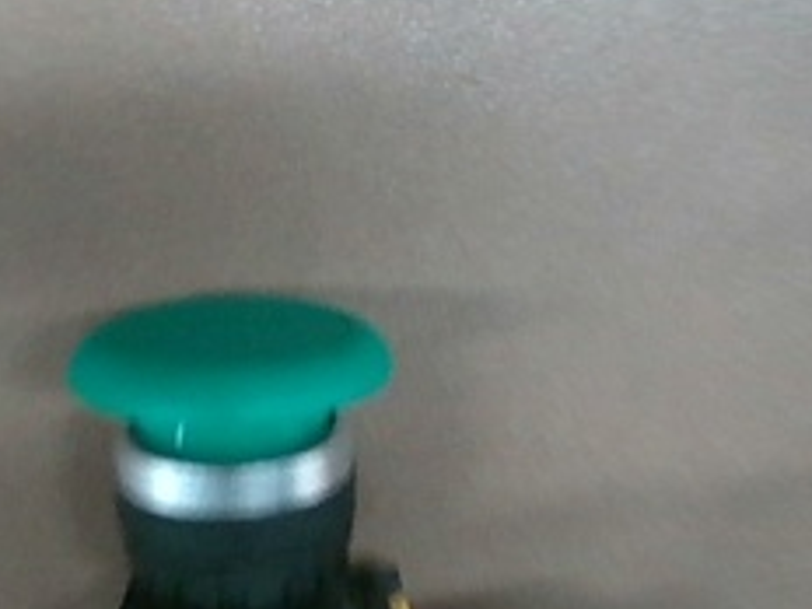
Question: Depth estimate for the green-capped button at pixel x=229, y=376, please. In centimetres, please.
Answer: 15.5 cm.

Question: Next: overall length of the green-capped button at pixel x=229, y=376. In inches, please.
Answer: It's 1.5 in long.

